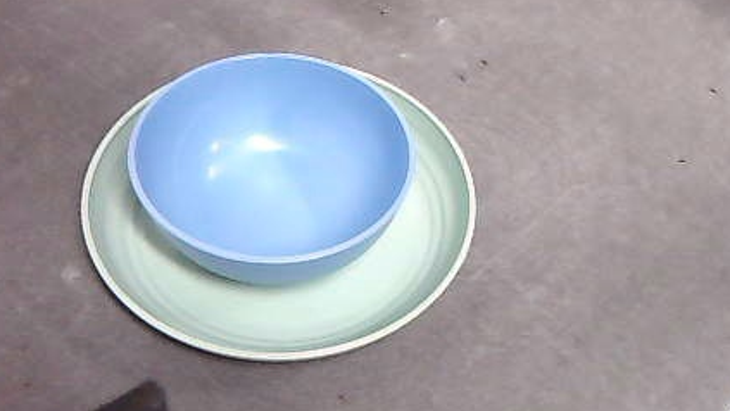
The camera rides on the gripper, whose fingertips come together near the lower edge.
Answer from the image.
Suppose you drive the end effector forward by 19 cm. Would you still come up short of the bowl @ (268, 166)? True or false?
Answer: True
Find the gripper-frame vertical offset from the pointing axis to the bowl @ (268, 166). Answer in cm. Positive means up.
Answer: -6.0
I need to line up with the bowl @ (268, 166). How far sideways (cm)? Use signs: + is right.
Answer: -10.9
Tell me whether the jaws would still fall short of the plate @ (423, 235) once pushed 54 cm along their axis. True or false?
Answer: False
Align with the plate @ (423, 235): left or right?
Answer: left
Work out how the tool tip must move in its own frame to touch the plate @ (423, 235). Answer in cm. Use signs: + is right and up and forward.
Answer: [-2.1, -9.2, 29.4]
